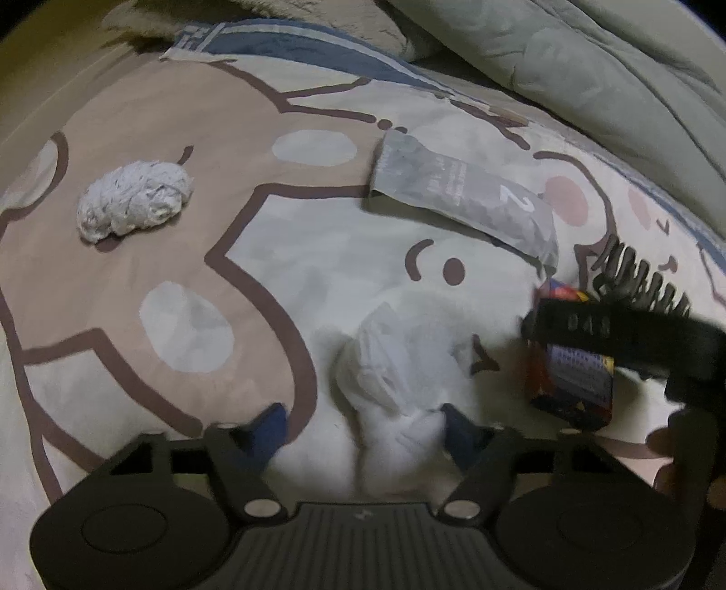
depth of the spot at (153, 431)
=> Approx. 0.140 m.
Checking: how far is the spot at (170, 417) from my camera right now?
=> Approx. 0.146 m.
How far from the camera would you say the spot at (355, 69) is?
=> Approx. 0.275 m.
Compute the depth of the spot at (551, 270) in camera coordinates.
=> Approx. 0.210 m.
how far between the spot at (170, 417) and the spot at (461, 340)
=> Approx. 0.159 m.
How far does the spot at (461, 340) lie from the point of view of this shot?
=> Approx. 0.182 m.
Based on this photo, what's the distance between the spot at (551, 270) and the spot at (355, 69)?
=> Approx. 0.277 m.
Work out how far the spot at (580, 231) is from the camera's viewpoint.
=> Approx. 0.227 m.
